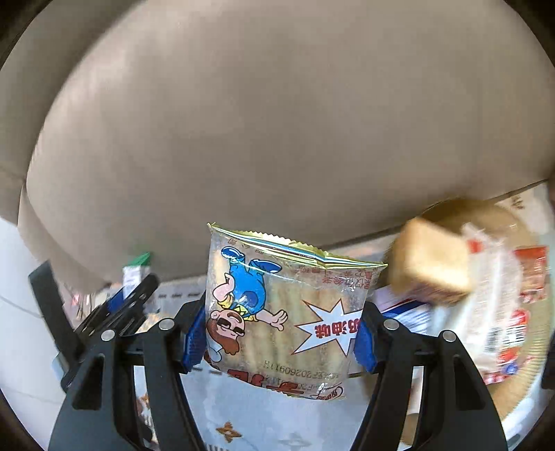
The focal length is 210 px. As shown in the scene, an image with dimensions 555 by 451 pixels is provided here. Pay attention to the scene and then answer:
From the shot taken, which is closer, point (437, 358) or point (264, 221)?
point (437, 358)

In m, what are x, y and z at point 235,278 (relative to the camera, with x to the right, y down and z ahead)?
(-0.019, 0.020, 0.089)

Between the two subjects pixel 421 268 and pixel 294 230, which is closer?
pixel 421 268

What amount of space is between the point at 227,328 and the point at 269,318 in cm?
2.0

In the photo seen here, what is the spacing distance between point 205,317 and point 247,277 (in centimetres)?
3.0

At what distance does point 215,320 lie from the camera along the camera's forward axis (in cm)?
8.8

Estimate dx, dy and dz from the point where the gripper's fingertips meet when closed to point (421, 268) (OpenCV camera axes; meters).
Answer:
(0.115, -0.006, 0.015)

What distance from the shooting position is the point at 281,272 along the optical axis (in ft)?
0.286

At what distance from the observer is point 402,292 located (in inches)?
6.62

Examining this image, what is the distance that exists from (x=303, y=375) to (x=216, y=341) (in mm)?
43

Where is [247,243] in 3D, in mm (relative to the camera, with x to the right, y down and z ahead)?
(-14, 6, 91)

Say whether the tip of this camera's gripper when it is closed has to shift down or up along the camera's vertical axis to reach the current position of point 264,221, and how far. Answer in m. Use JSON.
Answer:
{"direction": "up", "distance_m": 0.048}

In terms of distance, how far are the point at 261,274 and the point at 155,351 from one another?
53mm

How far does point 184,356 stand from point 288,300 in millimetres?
48

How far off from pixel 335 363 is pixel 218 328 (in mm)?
56

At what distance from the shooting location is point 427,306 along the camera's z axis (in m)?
0.162

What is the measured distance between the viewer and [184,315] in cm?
8.6

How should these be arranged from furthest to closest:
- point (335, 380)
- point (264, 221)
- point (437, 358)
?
point (264, 221), point (335, 380), point (437, 358)

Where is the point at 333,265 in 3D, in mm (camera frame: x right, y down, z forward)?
(23, 15, 88)

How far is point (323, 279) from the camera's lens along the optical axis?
3.40 inches

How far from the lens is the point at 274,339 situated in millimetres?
84

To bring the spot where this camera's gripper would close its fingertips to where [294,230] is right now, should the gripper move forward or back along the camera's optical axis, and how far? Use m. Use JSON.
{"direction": "forward", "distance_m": 0.169}

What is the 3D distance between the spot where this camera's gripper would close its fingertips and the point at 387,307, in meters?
0.120

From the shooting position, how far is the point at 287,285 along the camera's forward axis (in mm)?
87

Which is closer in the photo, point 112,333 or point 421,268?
point 112,333

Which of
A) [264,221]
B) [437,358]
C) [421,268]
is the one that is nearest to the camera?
[437,358]

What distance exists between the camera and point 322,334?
0.083 m
